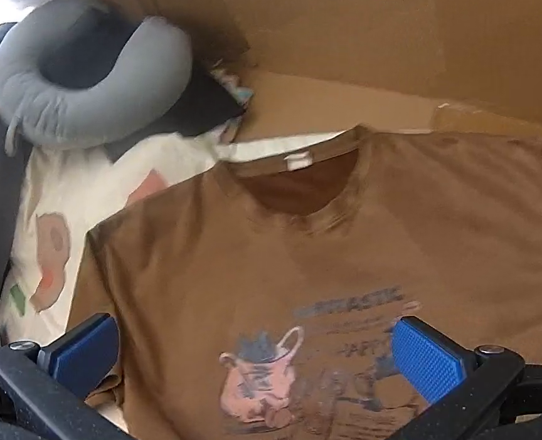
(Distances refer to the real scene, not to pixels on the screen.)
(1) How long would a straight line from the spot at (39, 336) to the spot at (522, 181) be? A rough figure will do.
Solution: Just about 65 centimetres.
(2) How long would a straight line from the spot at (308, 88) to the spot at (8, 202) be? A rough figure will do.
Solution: Just about 49 centimetres.
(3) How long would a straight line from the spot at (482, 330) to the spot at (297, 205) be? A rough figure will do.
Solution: Just about 26 centimetres.
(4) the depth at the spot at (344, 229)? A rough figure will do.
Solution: 51 centimetres, roughly.
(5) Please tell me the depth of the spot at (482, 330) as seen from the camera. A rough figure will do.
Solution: About 40 centimetres.
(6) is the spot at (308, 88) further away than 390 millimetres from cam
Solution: Yes
